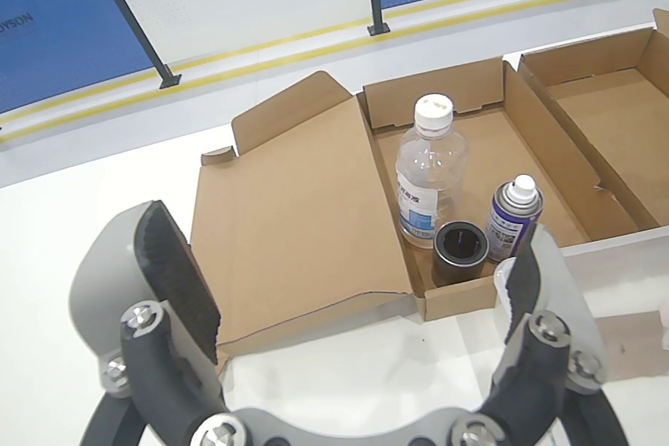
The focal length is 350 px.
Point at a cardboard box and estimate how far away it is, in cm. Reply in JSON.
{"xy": [648, 103], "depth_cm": 48.7}
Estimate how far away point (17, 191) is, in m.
0.608
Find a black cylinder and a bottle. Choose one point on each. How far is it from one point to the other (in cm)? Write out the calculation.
Black cylinder: at (459, 259), depth ~ 32.0 cm
Bottle: at (432, 151), depth ~ 29.6 cm
Offset in the image plane ~ 9.9 cm
Depth offset = 32.0 - 29.6 = 2.4 cm
Distance = sqrt(offset in the image plane**2 + depth offset**2) = sqrt(9.9**2 + 2.4**2) = 10.2 cm
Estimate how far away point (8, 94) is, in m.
2.316
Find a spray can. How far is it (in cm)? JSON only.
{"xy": [518, 200], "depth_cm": 30.8}
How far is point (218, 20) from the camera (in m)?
2.193
